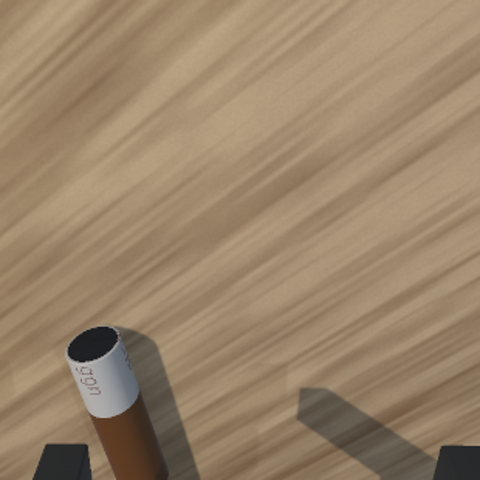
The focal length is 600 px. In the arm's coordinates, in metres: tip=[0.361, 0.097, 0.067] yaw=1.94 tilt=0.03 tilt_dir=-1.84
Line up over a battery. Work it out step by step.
Battery: pixel (115, 404)
Where the gripper would land: (255, 284)
Gap right in the image ≈ -0.044 m
Gap up in the image ≈ -0.036 m
Image right, in the arm's axes = (cos(yaw), sin(yaw)) = (cos(1.94), sin(1.94)) = (-0.361, 0.933)
Image up, in the arm's axes = (-sin(yaw), cos(yaw)) = (-0.933, -0.361)
Move = gap right × image right + gap up × image up = -0.044 × (-0.361, 0.933) + (-0.036) × (-0.933, -0.361) = (0.049, -0.028) m
Target = tip + move = (0.361, 0.097) + (0.049, -0.028) = (0.410, 0.069) m
Length of the move = √(0.049² + (-0.028)²) = 0.056 m
Lined up already (within 0.02 m)? 0.056 ≥ 0.02, so no
